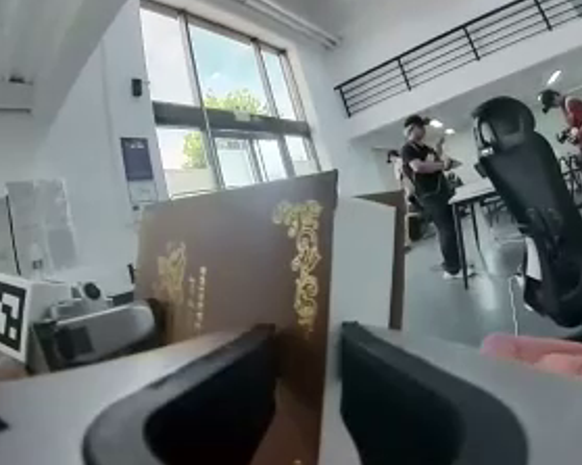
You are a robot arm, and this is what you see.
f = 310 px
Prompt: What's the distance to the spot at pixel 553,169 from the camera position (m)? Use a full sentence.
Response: Measured from the camera, the spot at pixel 553,169 is 0.74 metres away.

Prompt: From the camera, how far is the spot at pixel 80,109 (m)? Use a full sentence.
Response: The camera is separated from the spot at pixel 80,109 by 2.49 metres.

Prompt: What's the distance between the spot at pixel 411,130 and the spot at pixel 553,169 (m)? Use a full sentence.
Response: Between the spot at pixel 411,130 and the spot at pixel 553,169, the distance is 2.37 metres.

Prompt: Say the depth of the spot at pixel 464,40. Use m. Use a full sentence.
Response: The depth of the spot at pixel 464,40 is 4.74 metres.

